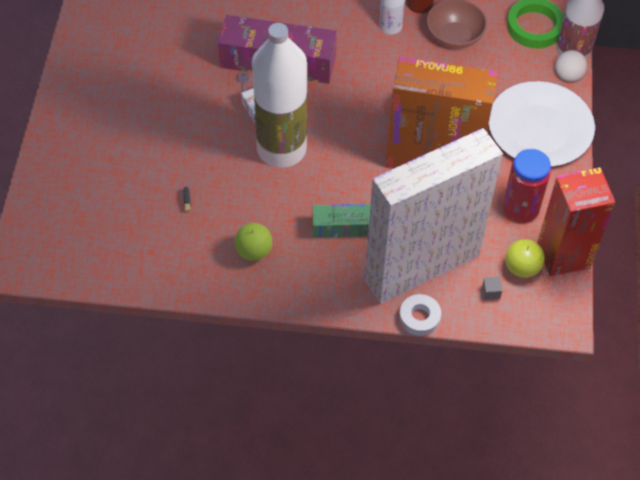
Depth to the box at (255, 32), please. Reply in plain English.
In camera coordinates, the box at (255, 32) has a depth of 2.29 m.
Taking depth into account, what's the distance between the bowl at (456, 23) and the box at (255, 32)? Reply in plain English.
The 3D distance between the bowl at (456, 23) and the box at (255, 32) comes to 0.39 m.
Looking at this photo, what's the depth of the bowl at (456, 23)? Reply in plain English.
The distance between the lens and the bowl at (456, 23) is 2.39 m.
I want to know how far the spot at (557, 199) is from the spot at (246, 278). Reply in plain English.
The straight-line distance between the spot at (557, 199) and the spot at (246, 278) is 0.53 m.
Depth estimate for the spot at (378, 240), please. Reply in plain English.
The depth of the spot at (378, 240) is 1.94 m.
